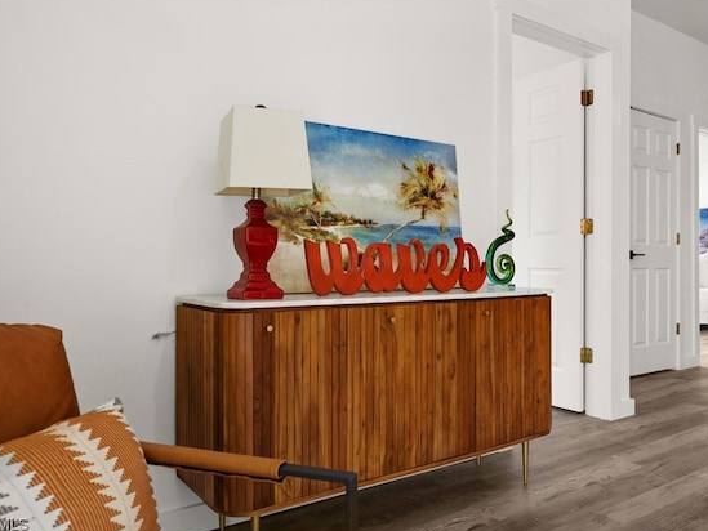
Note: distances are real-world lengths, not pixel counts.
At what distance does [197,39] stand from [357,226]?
94 cm

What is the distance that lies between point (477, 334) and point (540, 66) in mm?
2420

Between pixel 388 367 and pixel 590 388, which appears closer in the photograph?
pixel 388 367

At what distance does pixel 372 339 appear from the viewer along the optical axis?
1.89m

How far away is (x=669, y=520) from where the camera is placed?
2051 mm

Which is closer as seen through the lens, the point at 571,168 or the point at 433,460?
the point at 433,460

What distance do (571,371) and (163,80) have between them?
2927mm

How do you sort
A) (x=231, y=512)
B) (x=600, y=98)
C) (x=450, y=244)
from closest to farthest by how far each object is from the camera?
(x=231, y=512)
(x=450, y=244)
(x=600, y=98)

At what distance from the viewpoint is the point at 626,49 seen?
3549 millimetres

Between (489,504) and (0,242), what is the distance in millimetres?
1951

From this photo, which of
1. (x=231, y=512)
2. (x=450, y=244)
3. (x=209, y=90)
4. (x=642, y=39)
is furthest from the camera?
(x=642, y=39)

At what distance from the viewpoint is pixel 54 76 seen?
5.75 feet

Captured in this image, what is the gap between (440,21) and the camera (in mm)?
2712

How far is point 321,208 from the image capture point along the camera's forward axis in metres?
2.27

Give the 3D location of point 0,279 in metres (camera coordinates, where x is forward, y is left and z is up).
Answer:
(1.66, 1.05, -0.04)

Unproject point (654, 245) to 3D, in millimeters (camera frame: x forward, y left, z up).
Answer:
(4661, -2483, 165)

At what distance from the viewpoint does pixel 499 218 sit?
9.54ft

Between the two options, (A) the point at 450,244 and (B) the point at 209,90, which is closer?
(B) the point at 209,90

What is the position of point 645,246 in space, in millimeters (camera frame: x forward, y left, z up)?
(4586, -2370, 152)

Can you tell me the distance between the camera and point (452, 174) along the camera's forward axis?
2.72 metres

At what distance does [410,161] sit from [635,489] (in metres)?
1.68

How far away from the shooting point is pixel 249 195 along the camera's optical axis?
6.62 feet

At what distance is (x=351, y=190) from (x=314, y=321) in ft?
2.57
